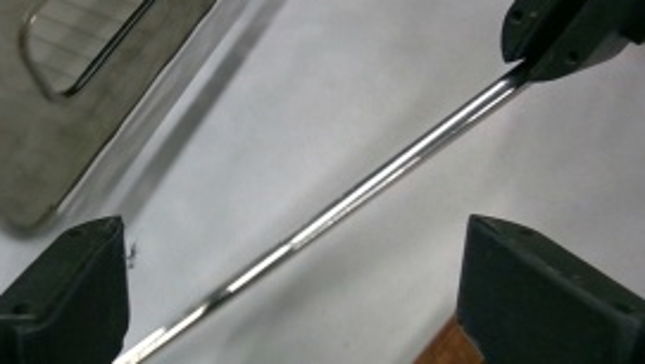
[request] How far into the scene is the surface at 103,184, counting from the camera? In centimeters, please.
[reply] Roughly 16.3 centimeters.
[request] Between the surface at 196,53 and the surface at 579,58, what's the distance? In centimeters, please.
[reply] Roughly 12.5 centimeters.
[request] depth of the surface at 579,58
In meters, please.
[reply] Roughly 0.134 meters.
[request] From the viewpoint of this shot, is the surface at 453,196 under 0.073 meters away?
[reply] No.
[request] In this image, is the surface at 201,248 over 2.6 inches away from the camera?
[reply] Yes.
